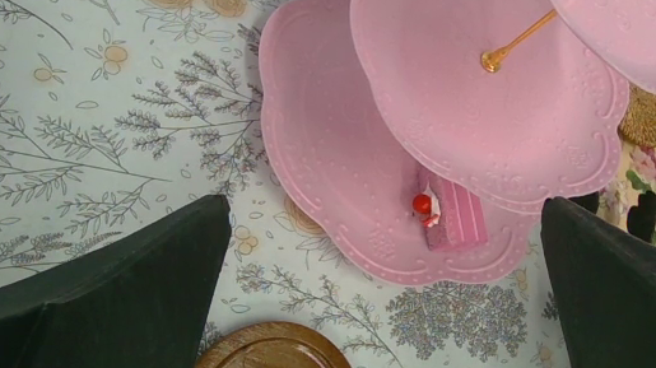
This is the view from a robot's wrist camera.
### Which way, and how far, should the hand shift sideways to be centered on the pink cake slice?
right: 1.8 inches

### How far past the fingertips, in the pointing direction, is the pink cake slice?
approx. 4.4 inches

